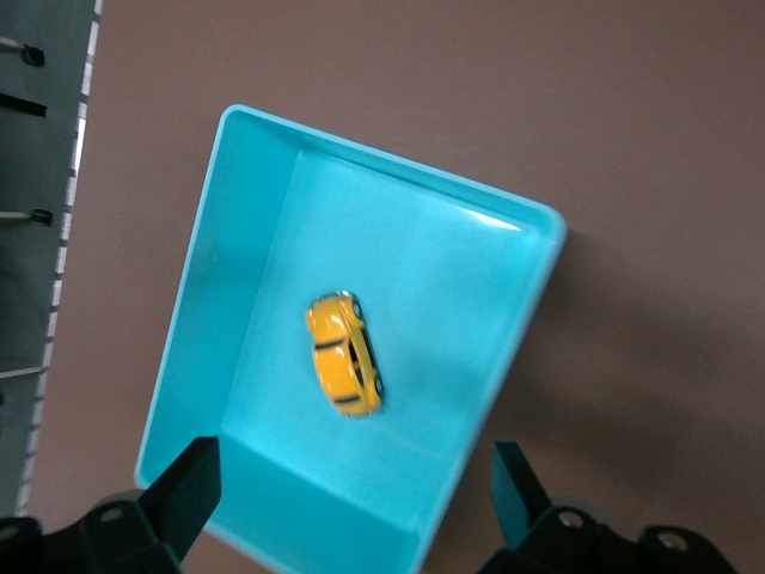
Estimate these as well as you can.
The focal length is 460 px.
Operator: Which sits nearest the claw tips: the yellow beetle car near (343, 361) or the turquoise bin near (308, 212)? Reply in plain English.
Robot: The yellow beetle car sits closer.
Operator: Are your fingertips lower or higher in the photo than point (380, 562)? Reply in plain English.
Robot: The fingertips are higher in the photo.
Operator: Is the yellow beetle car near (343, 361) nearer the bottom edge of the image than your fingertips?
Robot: No.
